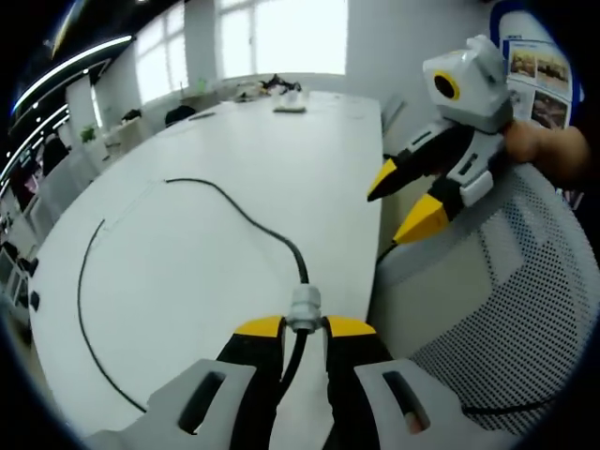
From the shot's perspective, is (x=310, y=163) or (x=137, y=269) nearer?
(x=137, y=269)

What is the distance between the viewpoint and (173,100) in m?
1.143

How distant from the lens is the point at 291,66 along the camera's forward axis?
1.668m

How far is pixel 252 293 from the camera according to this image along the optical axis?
24.2 centimetres

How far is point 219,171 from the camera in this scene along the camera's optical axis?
45.9 centimetres

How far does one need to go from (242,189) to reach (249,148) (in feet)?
0.722

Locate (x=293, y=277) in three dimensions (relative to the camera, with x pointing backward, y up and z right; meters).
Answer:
(-0.260, -0.069, -0.013)

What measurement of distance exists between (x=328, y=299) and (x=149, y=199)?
1.553ft

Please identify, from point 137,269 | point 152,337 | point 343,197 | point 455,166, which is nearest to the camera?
point 455,166

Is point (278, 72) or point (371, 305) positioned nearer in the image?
point (371, 305)

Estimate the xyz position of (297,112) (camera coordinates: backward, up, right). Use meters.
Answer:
(-0.868, 0.562, -0.029)

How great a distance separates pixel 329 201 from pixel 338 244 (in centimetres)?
10.5

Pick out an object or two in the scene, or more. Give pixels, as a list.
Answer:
- black cable [297, 256]
- small grey-white cable gland [306, 309]
- mesh chair [507, 309]

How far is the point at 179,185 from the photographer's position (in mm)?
423

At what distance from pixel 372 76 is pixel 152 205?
6.969ft

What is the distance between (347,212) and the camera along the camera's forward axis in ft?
1.154

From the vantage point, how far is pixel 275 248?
29.4 cm

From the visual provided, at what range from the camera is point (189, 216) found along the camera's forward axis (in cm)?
34.4
